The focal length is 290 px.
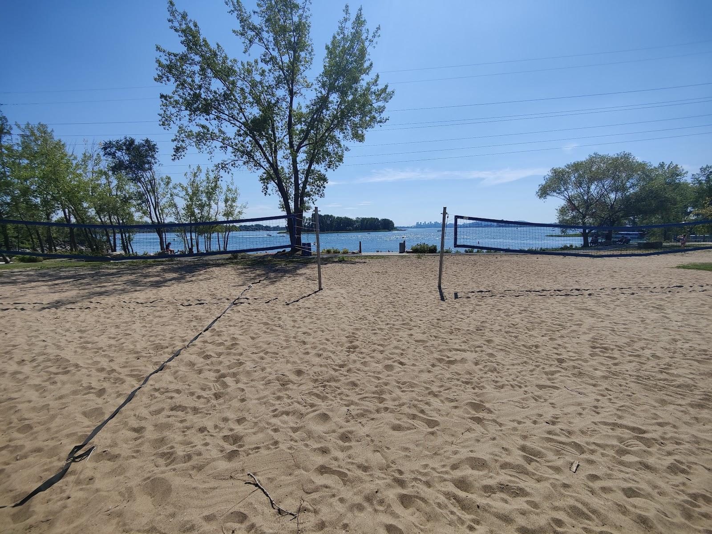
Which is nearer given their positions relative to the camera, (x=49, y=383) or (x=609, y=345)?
(x=49, y=383)

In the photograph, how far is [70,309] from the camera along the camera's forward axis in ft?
20.3

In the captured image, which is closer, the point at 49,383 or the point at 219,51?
the point at 49,383

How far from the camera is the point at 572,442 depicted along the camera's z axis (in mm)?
2381

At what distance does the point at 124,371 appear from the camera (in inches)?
141

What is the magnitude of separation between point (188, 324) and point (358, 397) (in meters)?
3.79

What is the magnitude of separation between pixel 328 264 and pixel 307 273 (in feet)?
9.94

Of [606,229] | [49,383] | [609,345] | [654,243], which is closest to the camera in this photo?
[49,383]

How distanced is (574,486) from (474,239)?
17.8m

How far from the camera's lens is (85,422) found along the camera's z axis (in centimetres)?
267

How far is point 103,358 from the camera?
394 centimetres

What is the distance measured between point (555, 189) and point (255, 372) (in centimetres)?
3796

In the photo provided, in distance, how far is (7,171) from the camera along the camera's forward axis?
65.7ft

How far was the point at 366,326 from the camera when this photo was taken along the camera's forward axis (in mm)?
5035

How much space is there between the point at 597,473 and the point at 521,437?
0.50 metres

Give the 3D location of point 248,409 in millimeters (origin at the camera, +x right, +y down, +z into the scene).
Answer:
(-1076, 1435, 2875)

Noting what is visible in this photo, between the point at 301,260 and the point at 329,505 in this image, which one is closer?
the point at 329,505

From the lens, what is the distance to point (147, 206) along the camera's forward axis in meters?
28.4

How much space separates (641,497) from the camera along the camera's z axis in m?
1.89

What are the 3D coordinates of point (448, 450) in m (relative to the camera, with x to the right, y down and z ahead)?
(0.75, 1.48, 2.31)

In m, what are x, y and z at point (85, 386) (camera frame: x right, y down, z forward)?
(-3.08, 1.36, 3.26)

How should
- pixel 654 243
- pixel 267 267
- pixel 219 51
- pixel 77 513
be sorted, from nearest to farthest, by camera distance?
1. pixel 77 513
2. pixel 267 267
3. pixel 219 51
4. pixel 654 243

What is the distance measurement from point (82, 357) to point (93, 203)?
2690 cm
